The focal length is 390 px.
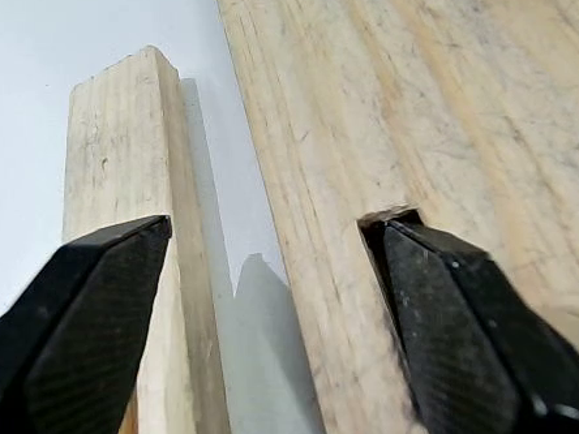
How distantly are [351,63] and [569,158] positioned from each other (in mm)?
63

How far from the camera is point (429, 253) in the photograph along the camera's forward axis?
0.073 m

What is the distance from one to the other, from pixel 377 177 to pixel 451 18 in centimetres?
6.0

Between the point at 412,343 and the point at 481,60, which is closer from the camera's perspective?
the point at 412,343

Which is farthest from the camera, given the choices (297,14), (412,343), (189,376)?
(297,14)

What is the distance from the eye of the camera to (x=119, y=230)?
84 mm

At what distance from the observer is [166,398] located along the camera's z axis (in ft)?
0.324

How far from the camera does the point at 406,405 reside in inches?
3.18

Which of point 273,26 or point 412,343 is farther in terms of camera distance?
point 273,26

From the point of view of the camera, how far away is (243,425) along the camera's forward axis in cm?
11.3

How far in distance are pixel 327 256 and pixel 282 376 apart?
0.044 metres

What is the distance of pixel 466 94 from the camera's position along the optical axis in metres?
0.109

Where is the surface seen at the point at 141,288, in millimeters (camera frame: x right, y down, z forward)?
(-32, 15, 84)

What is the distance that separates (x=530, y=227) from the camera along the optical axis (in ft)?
0.304

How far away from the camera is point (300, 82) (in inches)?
4.81

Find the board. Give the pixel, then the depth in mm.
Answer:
(481, 72), 111 mm

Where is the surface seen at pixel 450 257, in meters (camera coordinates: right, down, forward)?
(0.028, 0.007, 0.069)

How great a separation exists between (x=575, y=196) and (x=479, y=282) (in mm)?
49
